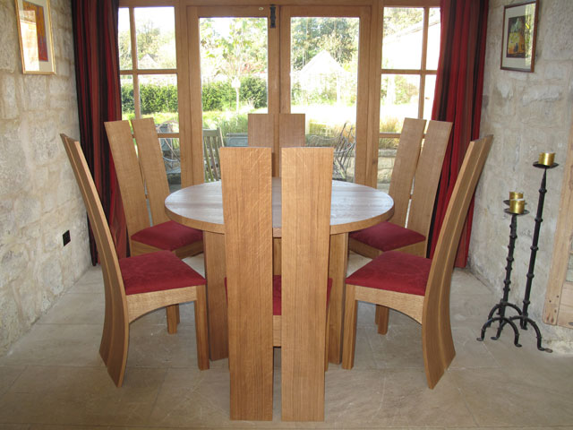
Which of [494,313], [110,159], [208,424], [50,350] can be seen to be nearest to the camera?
[208,424]

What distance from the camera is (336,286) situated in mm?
2590

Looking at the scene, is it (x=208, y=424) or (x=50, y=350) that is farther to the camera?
(x=50, y=350)

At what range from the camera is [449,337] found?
2705mm

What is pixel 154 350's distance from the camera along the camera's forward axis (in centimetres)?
282

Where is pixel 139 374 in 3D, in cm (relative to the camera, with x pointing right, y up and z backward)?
(-73, -79, -258)

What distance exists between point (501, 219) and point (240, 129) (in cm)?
203

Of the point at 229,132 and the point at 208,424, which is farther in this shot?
the point at 229,132

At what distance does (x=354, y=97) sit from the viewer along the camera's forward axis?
4.05 meters

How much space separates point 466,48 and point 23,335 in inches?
134

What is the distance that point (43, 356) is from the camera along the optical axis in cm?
272

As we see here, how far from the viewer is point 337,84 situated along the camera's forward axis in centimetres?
403

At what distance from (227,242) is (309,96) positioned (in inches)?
92.3

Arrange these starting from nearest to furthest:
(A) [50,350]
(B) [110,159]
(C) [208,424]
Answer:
(C) [208,424] → (A) [50,350] → (B) [110,159]

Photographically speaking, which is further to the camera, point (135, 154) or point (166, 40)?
point (166, 40)

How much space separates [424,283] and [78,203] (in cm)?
257

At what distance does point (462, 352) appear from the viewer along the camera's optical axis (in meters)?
2.81

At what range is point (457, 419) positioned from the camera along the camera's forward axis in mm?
2252

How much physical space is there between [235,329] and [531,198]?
2.00 m

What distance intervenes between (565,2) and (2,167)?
3071 mm

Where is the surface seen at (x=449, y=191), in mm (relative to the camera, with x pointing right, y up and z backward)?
(1218, 177, -3893)

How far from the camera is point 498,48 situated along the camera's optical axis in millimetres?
3541

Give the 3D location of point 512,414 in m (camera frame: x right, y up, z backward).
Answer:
(0.99, -0.87, -2.29)
